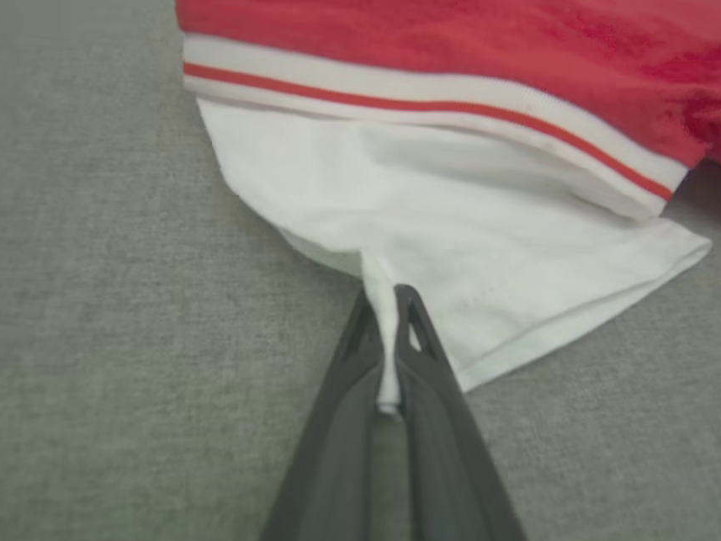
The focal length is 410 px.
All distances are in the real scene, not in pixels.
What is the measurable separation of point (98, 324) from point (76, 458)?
3.0cm

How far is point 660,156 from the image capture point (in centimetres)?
11.6

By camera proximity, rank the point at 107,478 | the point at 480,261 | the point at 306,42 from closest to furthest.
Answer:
1. the point at 107,478
2. the point at 480,261
3. the point at 306,42

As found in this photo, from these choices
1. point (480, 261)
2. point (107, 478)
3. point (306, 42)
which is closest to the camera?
point (107, 478)

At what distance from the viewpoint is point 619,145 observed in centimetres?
11.6

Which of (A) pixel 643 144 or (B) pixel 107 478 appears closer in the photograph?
(B) pixel 107 478

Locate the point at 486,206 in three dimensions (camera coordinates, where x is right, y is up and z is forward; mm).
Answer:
(41, 21, 129)

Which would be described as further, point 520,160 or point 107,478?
point 520,160

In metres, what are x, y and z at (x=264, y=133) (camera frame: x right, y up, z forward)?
(-0.030, 0.044, 0.135)

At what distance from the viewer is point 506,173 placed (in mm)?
129

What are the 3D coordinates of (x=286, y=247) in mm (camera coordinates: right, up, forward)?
(-21, 6, 119)

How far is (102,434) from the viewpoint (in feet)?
0.293

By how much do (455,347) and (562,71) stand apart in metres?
0.092

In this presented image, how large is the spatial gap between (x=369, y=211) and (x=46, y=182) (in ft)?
0.309

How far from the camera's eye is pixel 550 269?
11.2 cm

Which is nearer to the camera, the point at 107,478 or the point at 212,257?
the point at 107,478

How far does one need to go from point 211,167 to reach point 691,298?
158 mm

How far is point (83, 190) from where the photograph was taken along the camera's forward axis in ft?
0.408

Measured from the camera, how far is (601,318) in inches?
4.40

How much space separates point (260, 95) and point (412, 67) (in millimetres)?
50

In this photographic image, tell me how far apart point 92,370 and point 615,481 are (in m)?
0.123

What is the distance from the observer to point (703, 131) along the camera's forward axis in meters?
0.114

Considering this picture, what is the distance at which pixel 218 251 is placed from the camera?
0.379 ft
